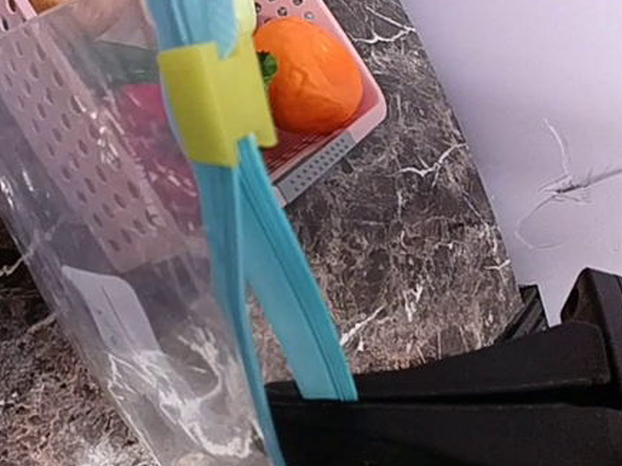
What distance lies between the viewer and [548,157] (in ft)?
2.099

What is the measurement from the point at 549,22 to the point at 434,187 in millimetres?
317

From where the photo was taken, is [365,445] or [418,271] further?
[418,271]

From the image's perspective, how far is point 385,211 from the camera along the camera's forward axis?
1.468 ft

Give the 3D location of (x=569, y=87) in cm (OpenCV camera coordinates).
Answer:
(35.9, -20.1, 59.4)

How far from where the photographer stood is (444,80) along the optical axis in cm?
71.1

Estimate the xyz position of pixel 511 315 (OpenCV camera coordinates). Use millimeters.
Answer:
(263, 105, 598)

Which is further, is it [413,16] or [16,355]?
[413,16]

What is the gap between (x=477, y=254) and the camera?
56.3cm

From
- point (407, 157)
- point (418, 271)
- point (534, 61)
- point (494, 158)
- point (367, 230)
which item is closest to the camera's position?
point (367, 230)

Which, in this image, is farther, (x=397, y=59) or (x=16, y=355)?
(x=397, y=59)

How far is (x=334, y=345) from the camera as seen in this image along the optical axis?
8.9cm

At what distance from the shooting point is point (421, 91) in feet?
1.912

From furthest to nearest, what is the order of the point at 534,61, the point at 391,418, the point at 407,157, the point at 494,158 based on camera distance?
the point at 494,158, the point at 534,61, the point at 407,157, the point at 391,418

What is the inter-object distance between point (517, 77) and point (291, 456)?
66.9 cm

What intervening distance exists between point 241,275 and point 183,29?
3.7 centimetres

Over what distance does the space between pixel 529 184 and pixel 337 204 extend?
1.330 ft

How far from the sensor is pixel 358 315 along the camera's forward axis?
0.381m

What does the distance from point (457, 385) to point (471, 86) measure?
676 millimetres

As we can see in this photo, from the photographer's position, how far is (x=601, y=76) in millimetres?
562

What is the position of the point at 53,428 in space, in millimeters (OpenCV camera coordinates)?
(-123, 94, 200)

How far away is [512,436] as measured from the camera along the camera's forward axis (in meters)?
0.080

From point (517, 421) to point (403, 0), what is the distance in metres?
0.757
